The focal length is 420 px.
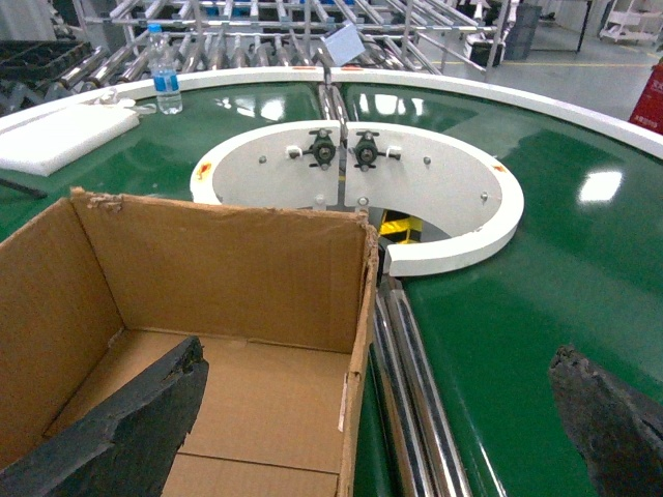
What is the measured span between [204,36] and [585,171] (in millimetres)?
1785

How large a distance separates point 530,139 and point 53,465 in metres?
1.237

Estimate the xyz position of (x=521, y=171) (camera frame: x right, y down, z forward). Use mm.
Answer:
(423, -197, 952)

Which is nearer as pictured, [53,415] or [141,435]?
[141,435]

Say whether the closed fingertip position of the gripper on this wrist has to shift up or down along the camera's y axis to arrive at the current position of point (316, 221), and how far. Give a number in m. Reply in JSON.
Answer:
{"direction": "up", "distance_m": 0.057}

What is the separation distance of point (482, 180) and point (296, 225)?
24.02 inches

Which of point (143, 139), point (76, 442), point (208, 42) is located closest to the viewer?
point (76, 442)

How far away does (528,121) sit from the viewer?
1209 mm

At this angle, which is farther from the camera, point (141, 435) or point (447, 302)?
point (447, 302)

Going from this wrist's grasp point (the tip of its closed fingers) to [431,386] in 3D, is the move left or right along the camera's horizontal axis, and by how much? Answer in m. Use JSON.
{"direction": "right", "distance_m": 0.102}

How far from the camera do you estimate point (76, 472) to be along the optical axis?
0.199ft

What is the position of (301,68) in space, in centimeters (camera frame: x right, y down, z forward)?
(-12.3, -65.6, 144.6)

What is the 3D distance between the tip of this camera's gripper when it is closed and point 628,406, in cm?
5.2

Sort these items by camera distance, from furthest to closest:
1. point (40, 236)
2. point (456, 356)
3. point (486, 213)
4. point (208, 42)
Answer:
point (208, 42), point (486, 213), point (456, 356), point (40, 236)

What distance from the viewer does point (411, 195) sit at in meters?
1.086

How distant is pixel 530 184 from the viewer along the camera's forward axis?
0.903 metres

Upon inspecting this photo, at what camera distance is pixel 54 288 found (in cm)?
40.5

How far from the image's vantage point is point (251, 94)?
1.309m

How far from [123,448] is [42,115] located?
1233 millimetres

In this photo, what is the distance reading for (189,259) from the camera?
1.447 feet

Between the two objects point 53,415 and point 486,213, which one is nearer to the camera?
point 53,415

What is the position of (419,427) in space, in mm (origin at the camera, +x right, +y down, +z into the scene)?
(89, 186, 452)

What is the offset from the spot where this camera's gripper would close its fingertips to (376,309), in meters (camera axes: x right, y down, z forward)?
(0.047, 0.052, 0.493)

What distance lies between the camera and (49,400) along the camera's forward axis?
41.2 cm

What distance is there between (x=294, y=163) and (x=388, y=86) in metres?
0.598

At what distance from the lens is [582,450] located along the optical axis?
8.9cm

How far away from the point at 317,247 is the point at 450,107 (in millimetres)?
1052
